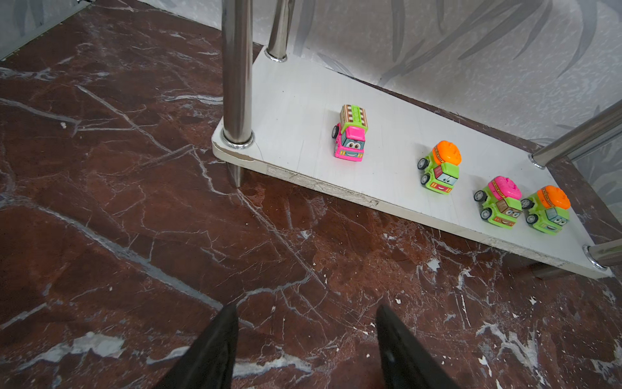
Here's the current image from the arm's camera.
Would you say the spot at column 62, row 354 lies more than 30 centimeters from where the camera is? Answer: No
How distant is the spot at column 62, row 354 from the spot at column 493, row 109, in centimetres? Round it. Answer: 82 centimeters
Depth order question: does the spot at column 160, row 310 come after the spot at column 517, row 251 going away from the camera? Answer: No
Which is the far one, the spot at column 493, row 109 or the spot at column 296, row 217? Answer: The spot at column 493, row 109
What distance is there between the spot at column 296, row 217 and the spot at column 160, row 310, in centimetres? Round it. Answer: 15 centimeters
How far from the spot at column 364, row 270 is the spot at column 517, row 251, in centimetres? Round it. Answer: 18 centimeters
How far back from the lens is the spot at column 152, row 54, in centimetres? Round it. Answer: 33 centimeters
